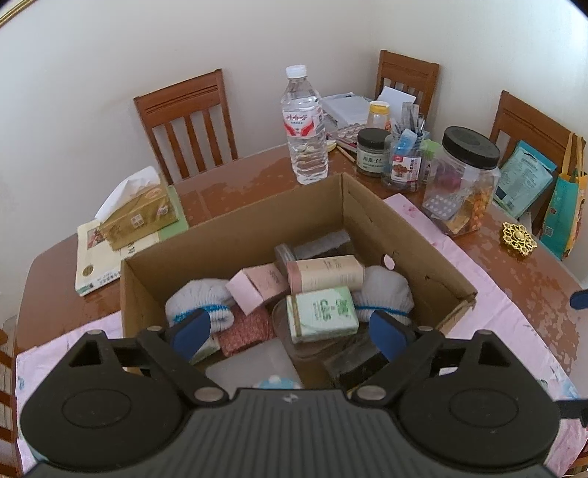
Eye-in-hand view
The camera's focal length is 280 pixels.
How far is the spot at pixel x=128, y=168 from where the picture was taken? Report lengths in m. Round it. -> 1.07 metres
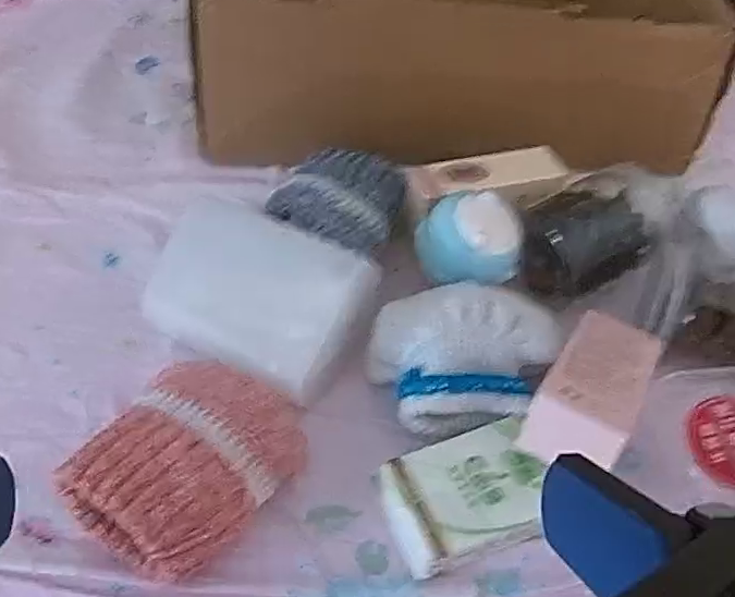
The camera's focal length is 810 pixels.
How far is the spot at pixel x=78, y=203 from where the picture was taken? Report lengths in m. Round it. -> 0.41 metres
